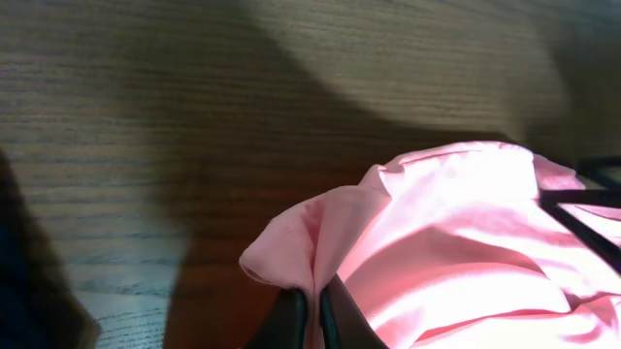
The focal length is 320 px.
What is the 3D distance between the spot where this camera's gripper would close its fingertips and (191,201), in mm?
119

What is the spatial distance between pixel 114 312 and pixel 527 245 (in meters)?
0.309

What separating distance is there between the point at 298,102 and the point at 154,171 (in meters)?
0.099

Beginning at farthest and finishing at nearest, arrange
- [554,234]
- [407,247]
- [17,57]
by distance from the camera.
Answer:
[554,234] > [407,247] > [17,57]

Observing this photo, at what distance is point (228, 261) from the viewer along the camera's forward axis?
19.6 centimetres

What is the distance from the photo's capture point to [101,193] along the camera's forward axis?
17.3 cm

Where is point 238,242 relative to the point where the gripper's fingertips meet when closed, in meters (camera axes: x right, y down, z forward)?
(-0.046, 0.009, 0.103)

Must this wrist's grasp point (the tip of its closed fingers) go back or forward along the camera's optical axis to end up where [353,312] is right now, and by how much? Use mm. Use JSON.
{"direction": "back", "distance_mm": 29}

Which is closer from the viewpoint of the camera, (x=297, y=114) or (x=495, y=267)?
(x=297, y=114)

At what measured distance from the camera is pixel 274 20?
20.6 cm

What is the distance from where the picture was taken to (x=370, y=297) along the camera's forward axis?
0.216 meters

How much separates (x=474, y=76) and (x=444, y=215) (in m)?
0.122

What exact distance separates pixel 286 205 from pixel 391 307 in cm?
10.3

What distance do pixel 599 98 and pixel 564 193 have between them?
16.3cm

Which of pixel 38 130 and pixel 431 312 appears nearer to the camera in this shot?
pixel 38 130

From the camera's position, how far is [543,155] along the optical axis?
295mm

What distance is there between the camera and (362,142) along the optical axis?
0.228 meters

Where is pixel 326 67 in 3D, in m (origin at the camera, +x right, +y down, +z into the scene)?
(0.009, -0.075, 0.219)

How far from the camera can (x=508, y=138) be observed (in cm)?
27.9

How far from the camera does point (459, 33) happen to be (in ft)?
0.849

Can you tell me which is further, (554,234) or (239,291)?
(554,234)

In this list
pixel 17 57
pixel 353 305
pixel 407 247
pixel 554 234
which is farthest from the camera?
pixel 554 234

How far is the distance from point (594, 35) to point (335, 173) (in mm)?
321

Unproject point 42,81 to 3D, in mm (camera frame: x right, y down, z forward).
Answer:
(-142, -49, 163)

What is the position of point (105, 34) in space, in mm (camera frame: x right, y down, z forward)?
(-116, -78, 173)

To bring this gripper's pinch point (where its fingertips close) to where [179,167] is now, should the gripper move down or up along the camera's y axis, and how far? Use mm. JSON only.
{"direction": "up", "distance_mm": 38}

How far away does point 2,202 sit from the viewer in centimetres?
15.8
